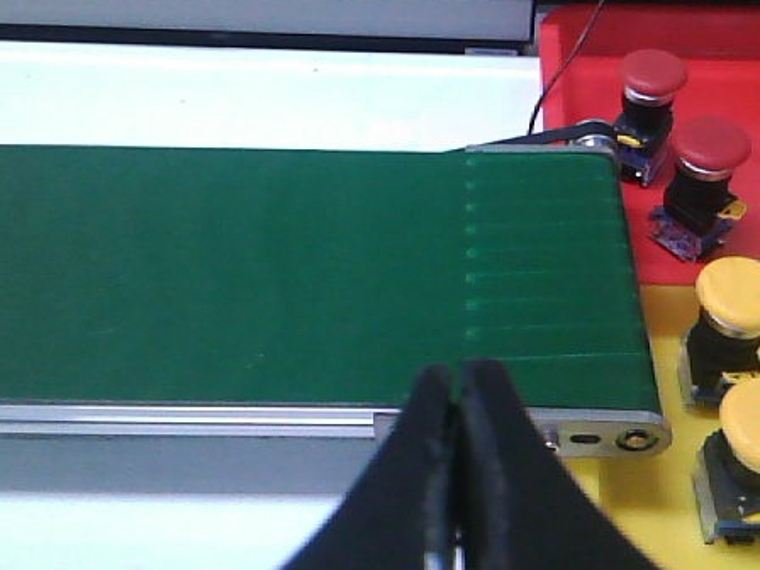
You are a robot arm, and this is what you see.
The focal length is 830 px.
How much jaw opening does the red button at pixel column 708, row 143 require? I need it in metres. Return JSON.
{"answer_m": 0.037}
